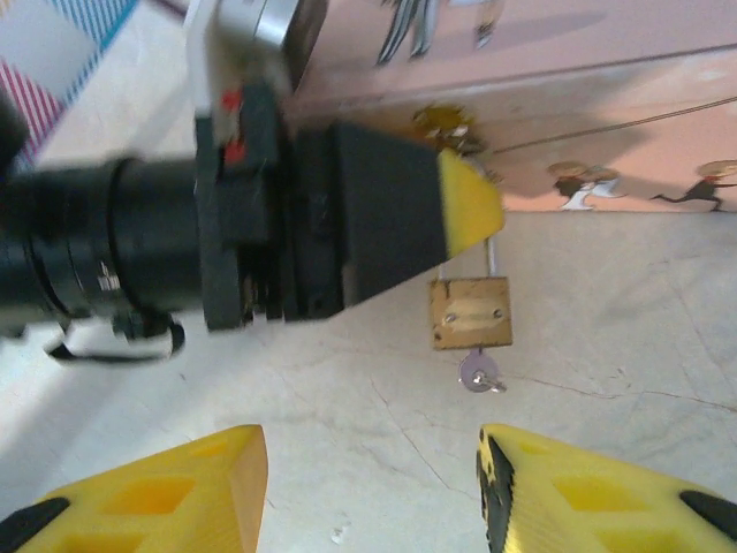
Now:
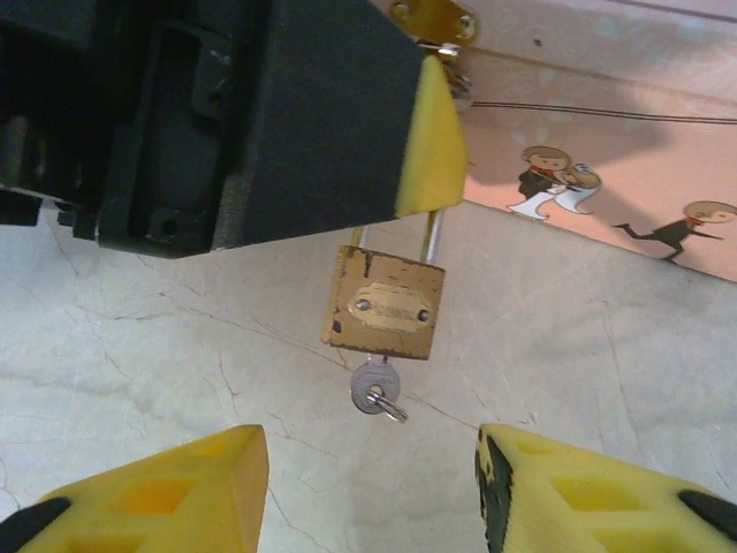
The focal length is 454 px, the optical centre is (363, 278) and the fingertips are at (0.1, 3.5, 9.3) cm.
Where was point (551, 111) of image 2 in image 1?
[551, 141]
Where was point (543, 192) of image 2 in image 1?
[579, 191]
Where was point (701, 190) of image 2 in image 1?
[699, 157]
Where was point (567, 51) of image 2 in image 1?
[538, 108]
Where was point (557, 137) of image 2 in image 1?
[566, 155]
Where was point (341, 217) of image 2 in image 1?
[416, 267]
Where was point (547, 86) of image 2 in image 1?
[539, 128]
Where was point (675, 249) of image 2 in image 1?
[714, 201]
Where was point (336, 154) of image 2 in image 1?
[401, 231]
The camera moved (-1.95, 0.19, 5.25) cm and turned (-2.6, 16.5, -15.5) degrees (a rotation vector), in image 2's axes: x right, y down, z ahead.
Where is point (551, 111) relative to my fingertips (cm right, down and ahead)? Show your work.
Match in image 1: (551, 141)
Lens distortion: small
With the camera's turn undone = (551, 141) rotated by (2.6, -16.5, 15.5) degrees = (443, 165)
Disparity in x = 443 - 551 = -108 px
Pixels from centre = 443 - 363 = 80 px
Depth = (focal length × move right - pixels from centre × move ahead) / disparity = (454 × (-1.95) - 80 × 5.25) / (-108) = (-885.3 - 420) / (-108) = -1305.3 / (-108) = 12.1 cm
Right of the camera = (x - centre x) × depth / focal length = (551 - 363) × 12.1 / 454 = 5.0 cm
Down from the camera = (y - centre y) × depth / focal length = (111 - 278) × 12.1 / 454 = -4.5 cm
From the fingertips = (right, down, depth) - fingertips = (5.0, -4.5, 12.1) - (0.1, 3.5, 9.3) = (4.9, -8.0, 2.8) cm
Is that point where the fingertips would close? no
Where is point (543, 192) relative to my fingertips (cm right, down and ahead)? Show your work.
Match in image 1: (579, 191)
Lens distortion: small
With the camera's turn undone = (579, 191) rotated by (2.6, -16.5, 15.5) degrees = (453, 218)
Disparity in x = 453 - 543 = -90 px
Pixels from centre = 453 - 363 = 90 px
Depth = (focal length × move right - pixels from centre × move ahead) / disparity = (454 × (-1.95) - 90 × 5.25) / (-90) = (-885.3 - 472.5) / (-90) = -1357.8 / (-90) = 15.1 cm
Right of the camera = (x - centre x) × depth / focal length = (543 - 363) × 15.1 / 454 = 6.0 cm
Down from the camera = (y - centre y) × depth / focal length = (192 - 278) × 15.1 / 454 = -2.9 cm
From the fingertips = (right, down, depth) - fingertips = (6.0, -2.9, 15.1) - (0.1, 3.5, 9.3) = (5.9, -6.4, 5.8) cm
Is that point where the fingertips would close? no
